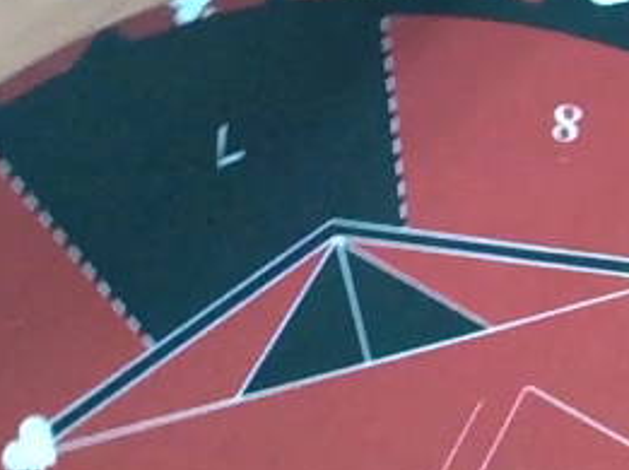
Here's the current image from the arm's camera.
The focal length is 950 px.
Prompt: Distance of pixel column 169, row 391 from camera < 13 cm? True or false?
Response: false

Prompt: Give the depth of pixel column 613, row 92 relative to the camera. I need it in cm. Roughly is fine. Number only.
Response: 32

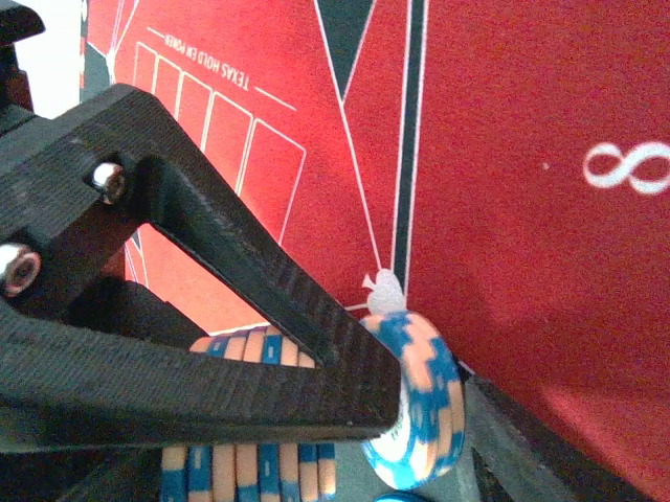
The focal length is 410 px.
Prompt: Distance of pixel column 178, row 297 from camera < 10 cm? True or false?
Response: false

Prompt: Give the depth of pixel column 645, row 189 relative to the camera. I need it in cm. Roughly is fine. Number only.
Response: 7

